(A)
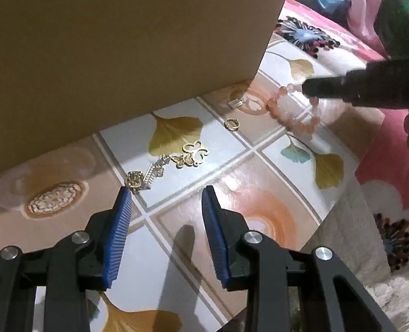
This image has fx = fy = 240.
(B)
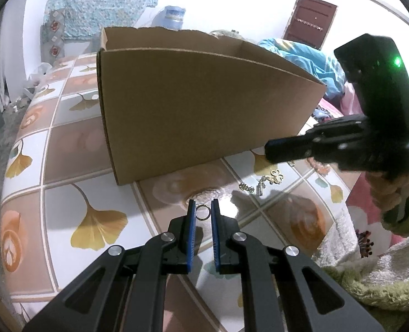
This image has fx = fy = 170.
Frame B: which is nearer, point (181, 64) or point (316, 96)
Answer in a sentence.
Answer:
Out of point (181, 64) and point (316, 96), closest to the camera is point (181, 64).
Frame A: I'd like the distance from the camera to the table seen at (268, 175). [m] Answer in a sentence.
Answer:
The image puts the table seen at (268, 175) at a depth of 0.178 m.
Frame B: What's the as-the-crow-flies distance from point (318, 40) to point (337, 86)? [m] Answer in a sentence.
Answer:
As the crow flies, point (318, 40) to point (337, 86) is 2.480 m.
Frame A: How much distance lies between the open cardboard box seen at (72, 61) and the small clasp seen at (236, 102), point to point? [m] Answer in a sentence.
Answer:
From the open cardboard box seen at (72, 61) to the small clasp seen at (236, 102) it is 0.153 m.
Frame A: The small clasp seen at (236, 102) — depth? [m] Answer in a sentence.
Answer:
In camera coordinates, the small clasp seen at (236, 102) has a depth of 0.220 m.
